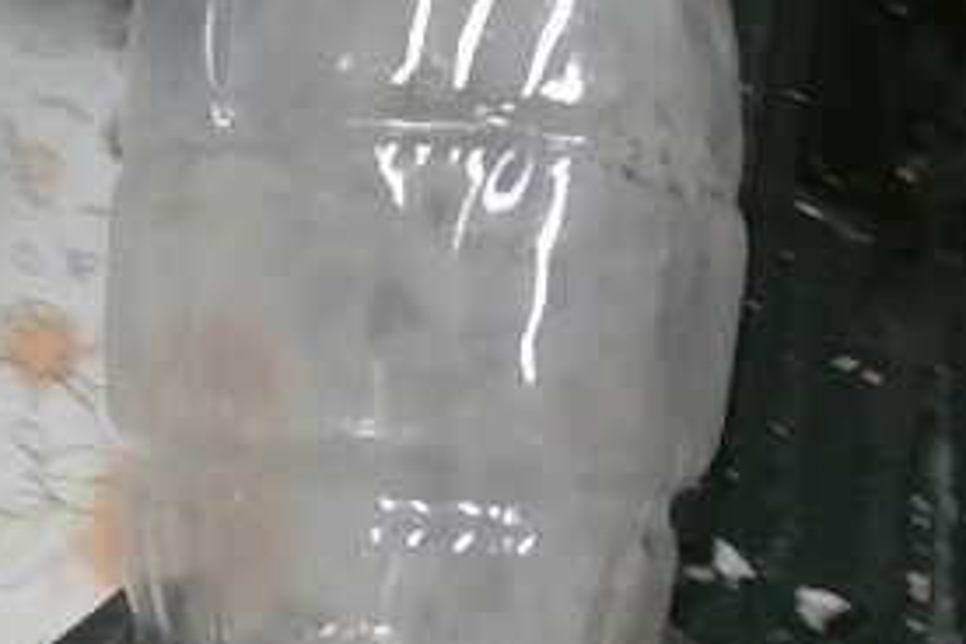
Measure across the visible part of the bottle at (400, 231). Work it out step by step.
Real size: about 5.2 cm
Endpoints: (113, 231), (740, 231)
Size in pixels = 740 - 113 = 627 px
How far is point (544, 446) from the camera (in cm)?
10.2
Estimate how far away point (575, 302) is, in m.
0.102
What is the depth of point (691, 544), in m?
0.354
